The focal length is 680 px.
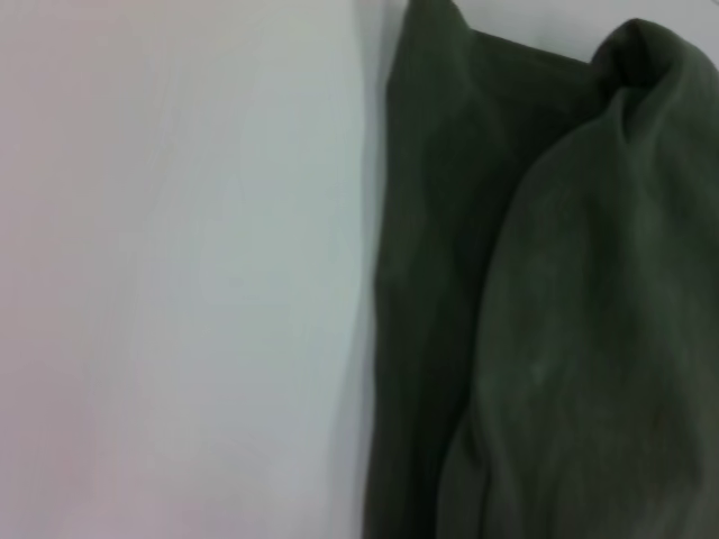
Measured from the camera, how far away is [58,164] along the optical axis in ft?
0.607

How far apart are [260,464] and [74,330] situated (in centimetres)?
6.0

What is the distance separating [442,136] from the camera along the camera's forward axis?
0.763ft

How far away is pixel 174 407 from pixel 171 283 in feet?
0.110

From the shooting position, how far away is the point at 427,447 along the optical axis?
20.6 centimetres

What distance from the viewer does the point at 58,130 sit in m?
0.187

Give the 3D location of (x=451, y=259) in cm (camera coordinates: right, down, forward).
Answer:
(3.2, -0.4, 22.3)

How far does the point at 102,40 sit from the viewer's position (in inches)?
7.80

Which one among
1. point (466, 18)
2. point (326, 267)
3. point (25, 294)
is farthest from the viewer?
point (466, 18)

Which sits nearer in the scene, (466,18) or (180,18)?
(180,18)

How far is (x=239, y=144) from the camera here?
0.683ft

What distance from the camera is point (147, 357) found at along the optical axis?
18.2cm

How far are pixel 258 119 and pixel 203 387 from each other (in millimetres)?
84

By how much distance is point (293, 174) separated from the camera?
21.2 cm

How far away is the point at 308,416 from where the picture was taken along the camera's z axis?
0.197 meters

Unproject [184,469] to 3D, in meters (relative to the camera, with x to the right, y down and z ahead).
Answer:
(-0.044, 0.051, 0.180)

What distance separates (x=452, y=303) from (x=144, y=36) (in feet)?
0.406

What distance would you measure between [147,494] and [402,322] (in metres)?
0.088

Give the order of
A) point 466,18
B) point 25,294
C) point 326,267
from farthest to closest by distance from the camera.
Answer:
point 466,18
point 326,267
point 25,294

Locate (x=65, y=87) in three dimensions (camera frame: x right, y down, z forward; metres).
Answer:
(-0.079, -0.052, 0.191)

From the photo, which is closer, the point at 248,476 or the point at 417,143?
the point at 248,476

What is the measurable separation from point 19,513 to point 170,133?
0.107 m

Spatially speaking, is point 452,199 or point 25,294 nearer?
point 25,294
